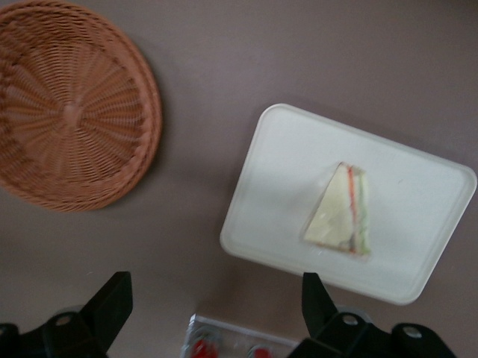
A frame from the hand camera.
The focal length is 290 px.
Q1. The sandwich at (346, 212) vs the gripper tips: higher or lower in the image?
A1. higher

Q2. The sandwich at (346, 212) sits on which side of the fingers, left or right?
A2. right

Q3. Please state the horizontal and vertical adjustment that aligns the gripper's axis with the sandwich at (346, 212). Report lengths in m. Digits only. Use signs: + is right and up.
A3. [0.191, -0.052]

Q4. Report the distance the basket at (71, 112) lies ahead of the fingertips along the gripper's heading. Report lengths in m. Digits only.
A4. 0.315

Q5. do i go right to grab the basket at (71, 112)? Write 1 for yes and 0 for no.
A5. 0

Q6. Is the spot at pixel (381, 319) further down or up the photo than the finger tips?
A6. down

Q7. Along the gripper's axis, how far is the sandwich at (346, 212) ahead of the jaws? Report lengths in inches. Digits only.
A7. 12.5

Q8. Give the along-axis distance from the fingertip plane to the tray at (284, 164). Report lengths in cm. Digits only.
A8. 31.9

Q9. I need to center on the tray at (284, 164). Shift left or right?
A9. right

